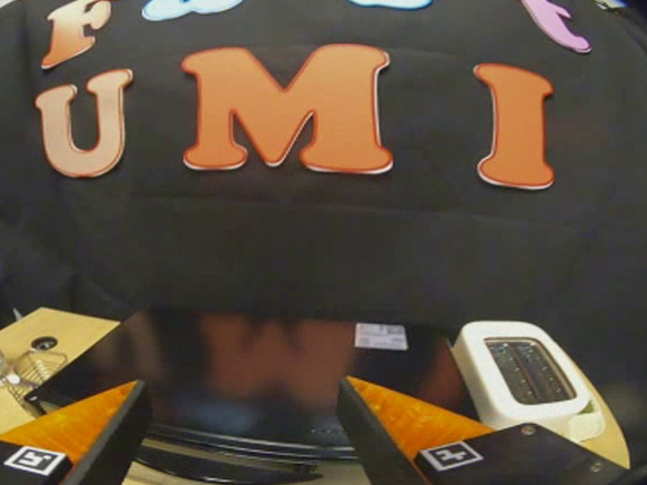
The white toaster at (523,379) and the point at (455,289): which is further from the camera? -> Probably the point at (455,289).
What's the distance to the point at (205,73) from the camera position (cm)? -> Approximately 58.3 centimetres.
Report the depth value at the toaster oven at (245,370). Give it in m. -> That's 0.292 metres.
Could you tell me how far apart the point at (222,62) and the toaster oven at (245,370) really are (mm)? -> Around 592 millimetres.
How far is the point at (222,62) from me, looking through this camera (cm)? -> 57.4 centimetres from the camera.
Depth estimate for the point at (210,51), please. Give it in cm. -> 57.0 centimetres, roughly.
